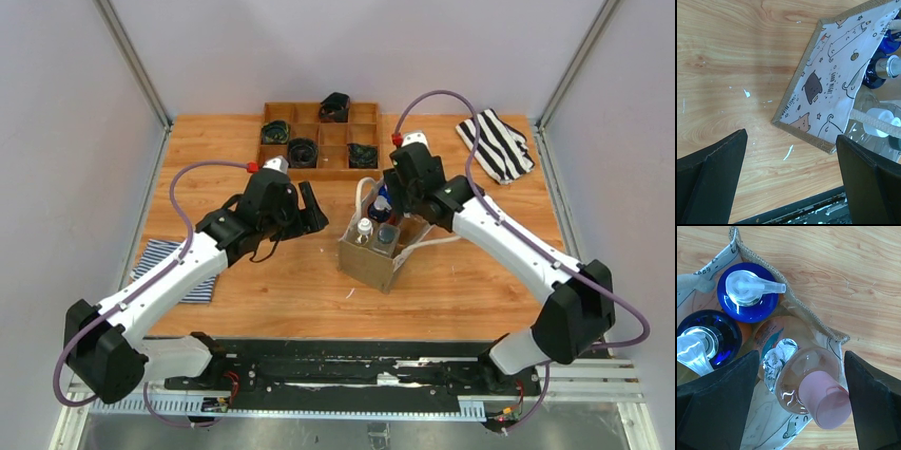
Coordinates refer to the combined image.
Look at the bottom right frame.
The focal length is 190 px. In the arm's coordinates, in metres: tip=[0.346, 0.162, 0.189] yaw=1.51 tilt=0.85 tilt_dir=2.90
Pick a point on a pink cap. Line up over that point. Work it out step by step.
Pink cap: pixel (825, 403)
Spot straight below the gripper: (800, 355)
Gap right in the picture ≈ 0.008 m
Gap up in the picture ≈ -0.024 m
Picture right, in the arm's axes = (cos(yaw), sin(yaw)) = (cos(1.51), sin(1.51)) = (0.061, 0.998)
Picture up, in the arm's axes = (-sin(yaw), cos(yaw)) = (-0.998, 0.061)
Move = gap right × picture right + gap up × picture up = 0.008 × (0.061, 0.998) + (-0.024) × (-0.998, 0.061) = (0.024, 0.007) m
Target = tip + move = (0.346, 0.162) + (0.024, 0.007) = (0.370, 0.169) m
Length of the move = √(0.024² + 0.007²) = 0.025 m
Lined up to begin with (within 0.02 m)? 0.025 ≥ 0.02, so no
